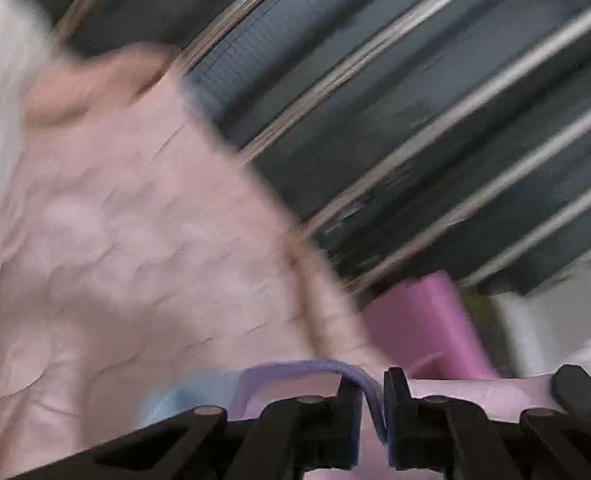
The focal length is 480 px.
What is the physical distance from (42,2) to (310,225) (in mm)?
485

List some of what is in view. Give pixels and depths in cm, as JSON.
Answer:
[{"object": "pale pink quilted jacket", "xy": [121, 237], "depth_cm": 38.2}]

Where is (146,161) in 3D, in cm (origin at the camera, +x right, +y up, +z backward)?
(-15.3, 8.0, -46.6)

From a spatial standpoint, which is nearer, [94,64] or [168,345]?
[168,345]

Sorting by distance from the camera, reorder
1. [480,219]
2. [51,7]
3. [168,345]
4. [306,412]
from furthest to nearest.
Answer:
[480,219] → [51,7] → [168,345] → [306,412]

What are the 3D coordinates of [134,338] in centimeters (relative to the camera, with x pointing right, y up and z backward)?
(-11.9, -6.9, -32.7)

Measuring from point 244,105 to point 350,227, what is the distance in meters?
0.261

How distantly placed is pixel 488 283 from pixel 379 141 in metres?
0.303

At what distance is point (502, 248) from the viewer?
2.285 ft

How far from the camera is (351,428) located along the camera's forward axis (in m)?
0.096

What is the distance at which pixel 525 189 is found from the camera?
0.642 meters

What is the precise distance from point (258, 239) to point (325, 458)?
1.560 feet

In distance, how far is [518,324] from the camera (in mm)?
666

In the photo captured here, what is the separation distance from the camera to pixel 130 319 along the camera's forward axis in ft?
1.102

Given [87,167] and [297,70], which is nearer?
[87,167]

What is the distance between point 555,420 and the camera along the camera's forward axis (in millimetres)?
80

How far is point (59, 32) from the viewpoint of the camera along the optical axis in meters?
0.481

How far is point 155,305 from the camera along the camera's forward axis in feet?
1.202
